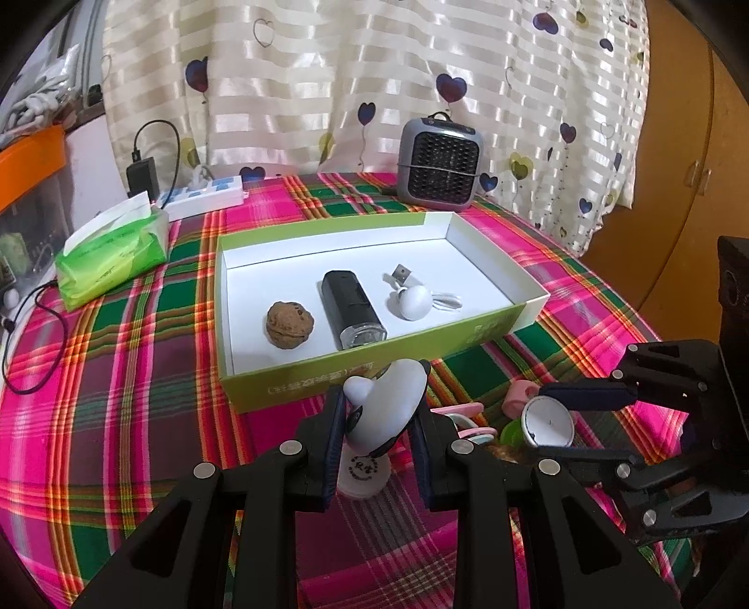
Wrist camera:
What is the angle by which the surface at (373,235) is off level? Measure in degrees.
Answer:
86
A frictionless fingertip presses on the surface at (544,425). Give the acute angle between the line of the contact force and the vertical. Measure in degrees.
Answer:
5
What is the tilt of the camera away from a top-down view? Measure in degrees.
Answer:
50
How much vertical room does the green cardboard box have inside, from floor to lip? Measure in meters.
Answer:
0.033
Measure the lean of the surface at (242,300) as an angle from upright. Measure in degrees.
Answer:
89
